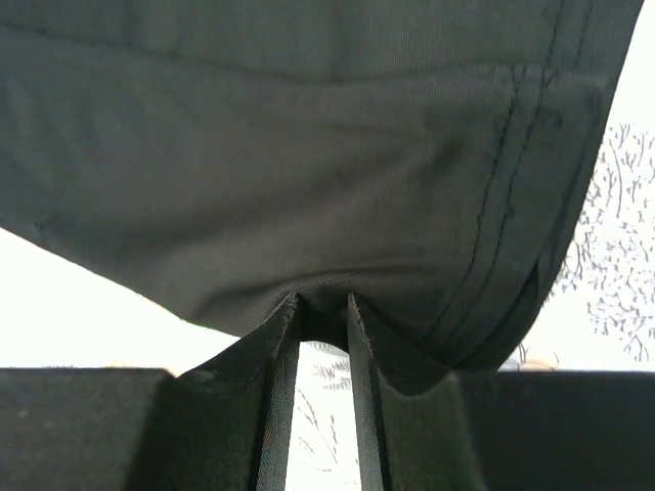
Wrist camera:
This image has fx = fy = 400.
Which object lies further away from the lens, the spot at (161, 118) or the spot at (252, 87)?
The spot at (161, 118) is the farther one.
nearer the camera? the spot at (377, 463) or the spot at (516, 89)
The spot at (377, 463) is closest.
From the camera's viewpoint, is the spot at (257, 132) closer in than the spot at (637, 37)? Answer yes or no.
no
How distant is the spot at (380, 33) from the spot at (257, 132)?
2 inches
what is distance of the spot at (380, 33) to the camera
Close to 5 inches.
